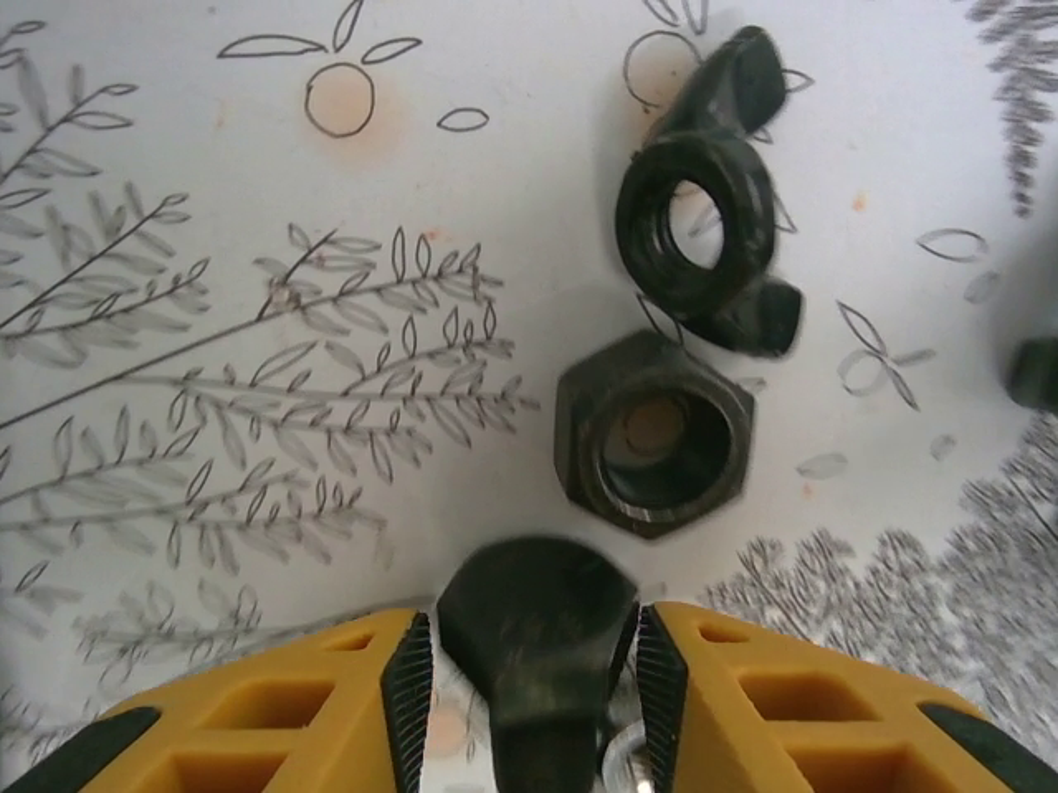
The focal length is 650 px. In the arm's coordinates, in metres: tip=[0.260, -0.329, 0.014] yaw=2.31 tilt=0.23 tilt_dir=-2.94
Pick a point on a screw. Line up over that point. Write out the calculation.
Screw: pixel (538, 636)
Spot straight below the gripper: (535, 639)
Error right in the picture ≈ -0.001 m
Error up in the picture ≈ 0.006 m
Picture right, in the arm's axes = (cos(yaw), sin(yaw)) = (cos(2.31), sin(2.31)) = (-0.674, 0.739)
Picture up, in the arm's axes = (-sin(yaw), cos(yaw)) = (-0.739, -0.674)
Move = error right × picture right + error up × picture up = -0.001 × (-0.674, 0.739) + 0.006 × (-0.739, -0.674) = (-0.004, -0.005) m
Target = tip + move = (0.260, -0.329) + (-0.004, -0.005) = (0.256, -0.334) m
Distance to move = √((-0.004)² + (-0.005)²) = 0.006 m
Lined up to begin with (within 0.02 m)? 0.006 < 0.02, so yes
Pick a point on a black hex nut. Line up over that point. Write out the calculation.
Black hex nut: pixel (650, 433)
Spot straight below the gripper: (535, 639)
Error right in the picture ≈ 0.017 m
Error up in the picture ≈ 0.028 m
Picture right, in the arm's axes = (cos(yaw), sin(yaw)) = (cos(2.31), sin(2.31)) = (-0.674, 0.739)
Picture up, in the arm's axes = (-sin(yaw), cos(yaw)) = (-0.739, -0.674)
Move = error right × picture right + error up × picture up = 0.017 × (-0.674, 0.739) + 0.028 × (-0.739, -0.674) = (-0.032, -0.006) m
Target = tip + move = (0.260, -0.329) + (-0.032, -0.006) = (0.228, -0.335) m
Distance to move = √((-0.032)² + (-0.006)²) = 0.033 m
Lined up to begin with (within 0.02 m)? 0.033 ≥ 0.02, so no
